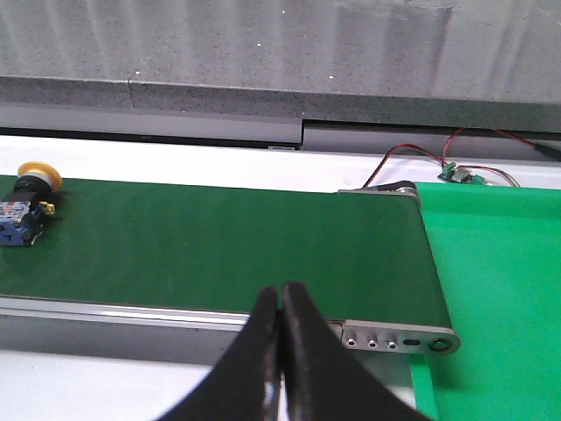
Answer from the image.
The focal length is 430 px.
> Give me the depth of the spot at (230, 364). Answer in cm. Reply in plain English.
The camera is 7.6 cm from the spot at (230, 364).
> Which is the more distant of the spot at (72, 240) and the spot at (365, 174)? Reply in plain English.
The spot at (365, 174) is the farther one.
> How far is the spot at (59, 249) to the spot at (365, 174), in cm? Reply in plain English.
Around 37.1 cm, point to point.
